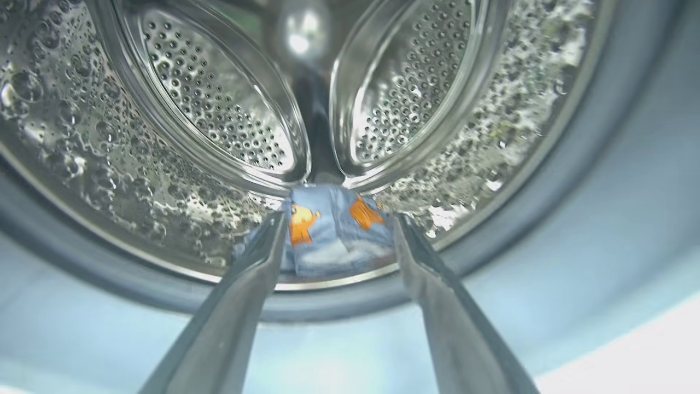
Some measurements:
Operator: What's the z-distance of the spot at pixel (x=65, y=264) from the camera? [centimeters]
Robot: 14.8 cm
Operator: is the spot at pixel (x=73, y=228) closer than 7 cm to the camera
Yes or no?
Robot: no
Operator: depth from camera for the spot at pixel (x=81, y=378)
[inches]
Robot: 4.9 in
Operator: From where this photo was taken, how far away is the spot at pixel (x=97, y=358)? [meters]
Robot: 0.131 m
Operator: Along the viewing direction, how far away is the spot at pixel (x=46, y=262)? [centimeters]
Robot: 14.1 cm
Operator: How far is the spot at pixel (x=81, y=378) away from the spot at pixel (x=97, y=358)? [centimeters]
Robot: 1.0 cm
